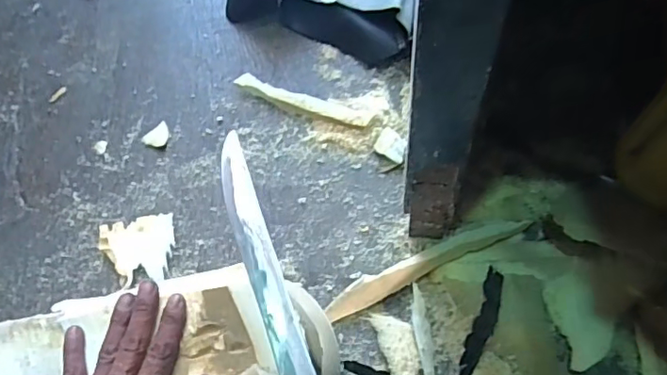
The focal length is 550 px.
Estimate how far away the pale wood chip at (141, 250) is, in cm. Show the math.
Edges: (97, 244), (175, 244)
Real span ≈ 8.9 cm
Span in pixels = 175 - 97 = 78 px
Distance = focal length × real span / span in pixels = 550 × 8.9 / 78 = 62.8 cm
